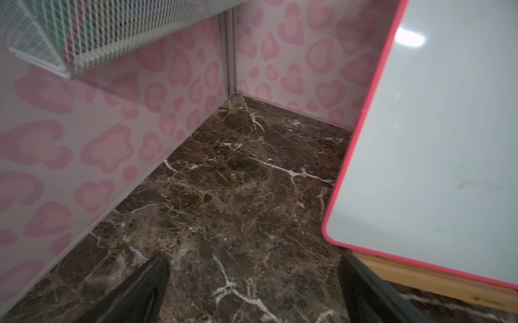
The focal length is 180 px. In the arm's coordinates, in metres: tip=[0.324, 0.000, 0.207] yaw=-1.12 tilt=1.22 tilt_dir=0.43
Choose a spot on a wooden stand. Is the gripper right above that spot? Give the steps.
Wooden stand: pixel (396, 269)
Where the gripper would land: (244, 310)
Offset right in the image ≈ 0.178 m
Offset up in the image ≈ 0.030 m
Image right, in the arm's axes = (cos(yaw), sin(yaw)) = (cos(-1.12), sin(-1.12)) = (0.436, -0.900)
Image up, in the arm's axes = (-sin(yaw), cos(yaw)) = (0.900, 0.436)
Move = offset right * image right + offset up * image up = 0.178 * (0.436, -0.900) + 0.030 * (0.900, 0.436) = (0.105, -0.147) m
Target = tip + move = (0.324, 0.000) + (0.105, -0.147) = (0.429, -0.147) m
Length of the move = sqrt(0.105^2 + (-0.147)^2) = 0.181 m
Lined up (within 0.02 m)? 0.181 >= 0.02, so no
